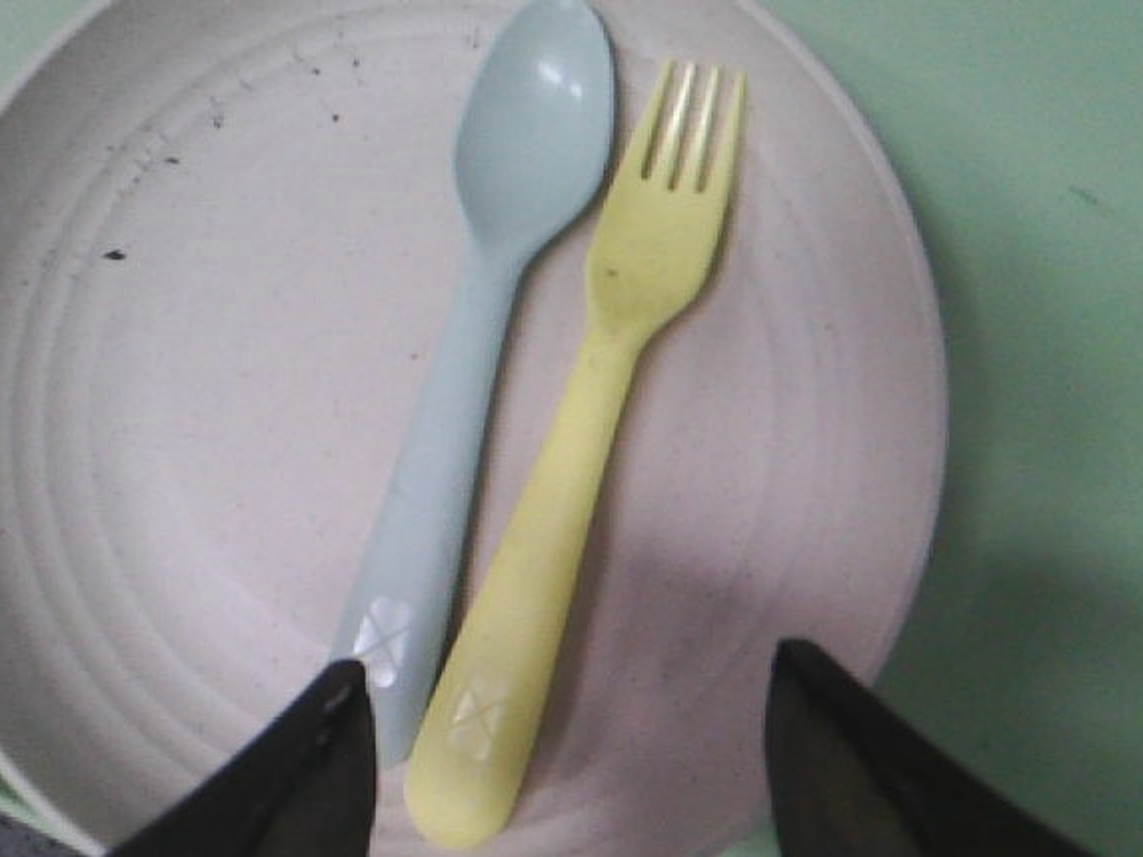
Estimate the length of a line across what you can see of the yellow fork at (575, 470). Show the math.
Real span ≈ 16.0 cm
Edge pixels: (445, 843), (716, 70)
Apparent span = √((716 - 445)² + (843 - 70)²) = 819 px
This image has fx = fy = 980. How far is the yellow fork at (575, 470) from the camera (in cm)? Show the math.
Distance = focal length × real span / apparent span = 980 × 16.0 / 819 = 19.1 cm
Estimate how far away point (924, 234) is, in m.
0.209
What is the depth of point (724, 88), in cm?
20.0
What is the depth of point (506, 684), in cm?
18.9
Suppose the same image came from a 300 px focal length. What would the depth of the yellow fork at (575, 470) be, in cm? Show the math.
Distance = focal length × real span / apparent span = 300 × 16.0 / 819 = 5.9 cm
